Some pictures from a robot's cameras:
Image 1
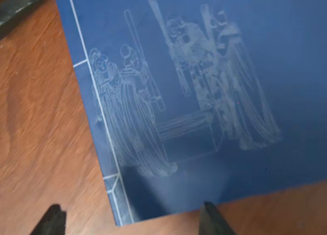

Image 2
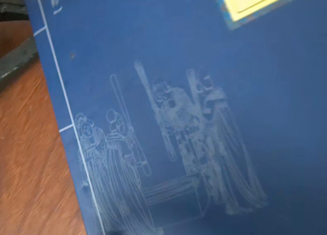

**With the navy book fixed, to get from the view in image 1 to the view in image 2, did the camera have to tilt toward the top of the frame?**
yes

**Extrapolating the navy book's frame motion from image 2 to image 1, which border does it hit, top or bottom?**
top

